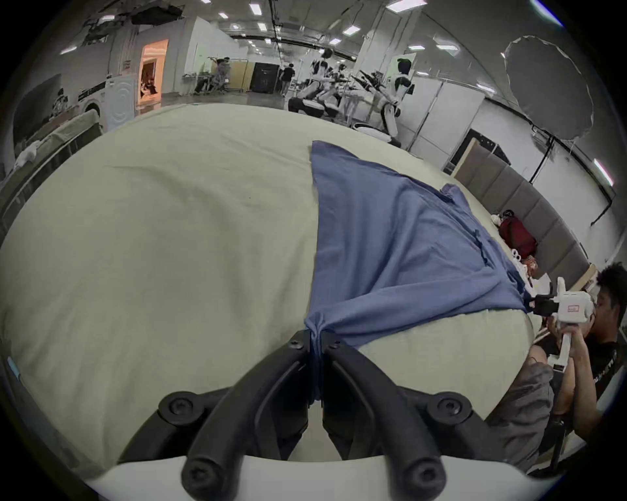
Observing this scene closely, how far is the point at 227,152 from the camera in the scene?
27.7 centimetres

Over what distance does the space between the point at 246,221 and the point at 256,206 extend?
1.07 inches

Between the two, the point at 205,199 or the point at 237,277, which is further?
the point at 205,199

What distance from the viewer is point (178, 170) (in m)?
0.210

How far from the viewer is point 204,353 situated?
9.5 cm

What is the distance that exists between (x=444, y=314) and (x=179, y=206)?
0.311 meters

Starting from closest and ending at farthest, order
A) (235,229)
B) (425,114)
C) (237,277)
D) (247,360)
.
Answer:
1. (247,360)
2. (237,277)
3. (235,229)
4. (425,114)

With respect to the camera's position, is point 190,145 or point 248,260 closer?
point 248,260

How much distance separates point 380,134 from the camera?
207.6cm

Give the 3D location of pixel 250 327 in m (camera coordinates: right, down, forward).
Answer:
(-0.044, 0.053, 0.117)

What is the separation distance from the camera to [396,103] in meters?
1.697

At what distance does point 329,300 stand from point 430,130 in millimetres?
3585

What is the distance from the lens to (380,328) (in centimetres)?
13.3

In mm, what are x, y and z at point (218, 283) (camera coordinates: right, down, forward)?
(-74, 25, 130)

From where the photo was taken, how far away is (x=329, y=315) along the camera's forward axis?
0.414ft

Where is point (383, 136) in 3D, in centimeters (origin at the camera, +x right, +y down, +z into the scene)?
(93.6, -155.2, 207.9)

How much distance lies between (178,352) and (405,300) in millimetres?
180

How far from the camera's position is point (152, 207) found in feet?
0.504

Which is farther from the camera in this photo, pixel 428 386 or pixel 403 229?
pixel 403 229

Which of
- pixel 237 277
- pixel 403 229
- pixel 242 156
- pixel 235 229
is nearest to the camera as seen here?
pixel 237 277

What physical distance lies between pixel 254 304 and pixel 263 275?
0.027 metres

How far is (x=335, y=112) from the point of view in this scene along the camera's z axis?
373.7 centimetres

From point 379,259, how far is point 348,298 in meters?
0.077
